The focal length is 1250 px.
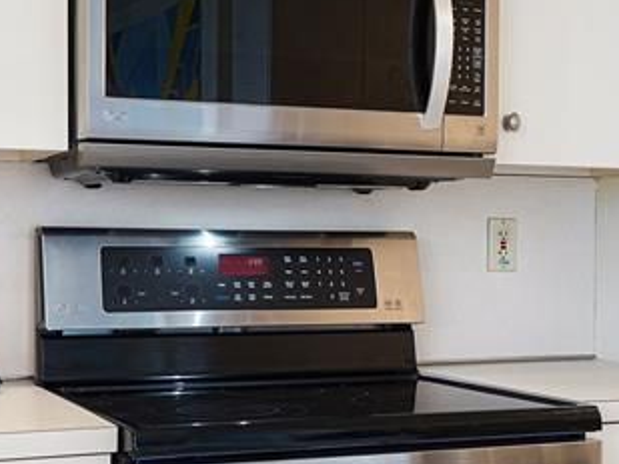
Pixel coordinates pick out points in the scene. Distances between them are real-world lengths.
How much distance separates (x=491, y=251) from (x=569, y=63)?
439mm

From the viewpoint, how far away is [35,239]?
2192mm

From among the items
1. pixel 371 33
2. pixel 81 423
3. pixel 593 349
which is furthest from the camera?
pixel 593 349

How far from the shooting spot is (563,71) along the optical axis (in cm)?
234

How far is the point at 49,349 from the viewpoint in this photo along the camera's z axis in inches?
84.1

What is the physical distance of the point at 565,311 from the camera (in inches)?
105

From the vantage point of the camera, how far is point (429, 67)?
212cm

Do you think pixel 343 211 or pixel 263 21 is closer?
pixel 263 21

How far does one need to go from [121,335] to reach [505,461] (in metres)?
0.71

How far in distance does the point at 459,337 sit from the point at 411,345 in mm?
170

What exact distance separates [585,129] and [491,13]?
321mm

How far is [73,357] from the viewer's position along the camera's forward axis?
2147 mm

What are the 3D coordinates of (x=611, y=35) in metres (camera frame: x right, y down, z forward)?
(0.57, -0.37, 2.38)

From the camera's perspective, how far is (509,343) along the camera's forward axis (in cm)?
261

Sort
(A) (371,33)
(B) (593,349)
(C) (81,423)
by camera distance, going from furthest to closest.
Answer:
(B) (593,349), (A) (371,33), (C) (81,423)

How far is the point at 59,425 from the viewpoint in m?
1.71

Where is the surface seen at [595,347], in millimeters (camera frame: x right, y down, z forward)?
(608, 245, 2695)

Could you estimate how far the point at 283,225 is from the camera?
7.86ft

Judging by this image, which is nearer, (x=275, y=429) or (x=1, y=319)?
(x=275, y=429)

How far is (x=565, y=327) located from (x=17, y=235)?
1175 mm

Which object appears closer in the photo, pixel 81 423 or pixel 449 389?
pixel 81 423

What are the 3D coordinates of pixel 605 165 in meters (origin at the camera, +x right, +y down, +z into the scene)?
(0.56, -0.13, 2.39)

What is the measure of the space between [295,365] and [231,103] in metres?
0.56
